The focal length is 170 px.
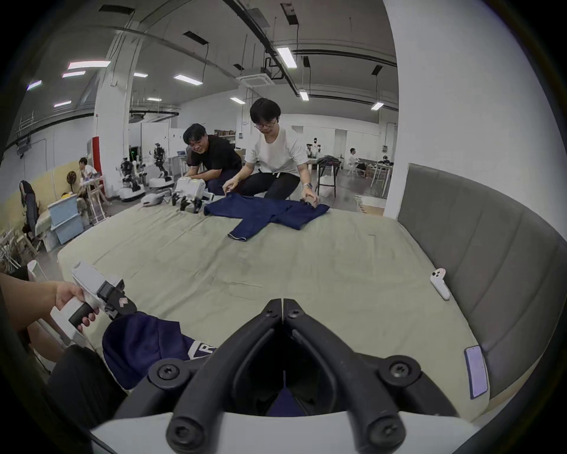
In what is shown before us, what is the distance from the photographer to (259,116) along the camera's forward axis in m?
0.92

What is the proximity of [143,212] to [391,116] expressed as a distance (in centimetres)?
1000.9

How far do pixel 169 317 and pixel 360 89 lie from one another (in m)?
9.90

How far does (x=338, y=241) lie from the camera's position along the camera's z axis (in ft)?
2.17

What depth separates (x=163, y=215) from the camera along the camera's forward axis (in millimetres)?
819

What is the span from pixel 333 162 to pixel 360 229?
239.8cm

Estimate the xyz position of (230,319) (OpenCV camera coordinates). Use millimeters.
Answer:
(-119, 207, 330)

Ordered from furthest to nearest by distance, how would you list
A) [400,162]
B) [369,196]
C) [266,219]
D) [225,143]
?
[369,196] > [225,143] > [400,162] > [266,219]

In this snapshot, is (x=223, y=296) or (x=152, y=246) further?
(x=152, y=246)

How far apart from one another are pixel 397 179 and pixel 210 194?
56.01 inches

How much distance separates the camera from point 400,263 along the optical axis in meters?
0.53

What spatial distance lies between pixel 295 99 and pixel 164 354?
9.29m

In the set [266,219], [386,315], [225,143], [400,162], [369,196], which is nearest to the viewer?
[386,315]

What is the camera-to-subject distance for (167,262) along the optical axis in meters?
0.48

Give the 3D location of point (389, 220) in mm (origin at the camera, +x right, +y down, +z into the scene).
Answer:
(655, -40, 909)

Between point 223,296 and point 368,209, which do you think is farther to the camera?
point 368,209

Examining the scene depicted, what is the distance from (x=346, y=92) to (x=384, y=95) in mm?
2044

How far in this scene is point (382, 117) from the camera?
20.688 ft

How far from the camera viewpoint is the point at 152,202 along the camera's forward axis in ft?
3.21

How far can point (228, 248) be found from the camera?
57.8 centimetres

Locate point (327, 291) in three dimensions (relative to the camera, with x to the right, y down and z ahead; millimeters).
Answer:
(118, 173, 421)

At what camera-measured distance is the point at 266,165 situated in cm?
126.6

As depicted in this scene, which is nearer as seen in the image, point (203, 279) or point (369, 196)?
point (203, 279)
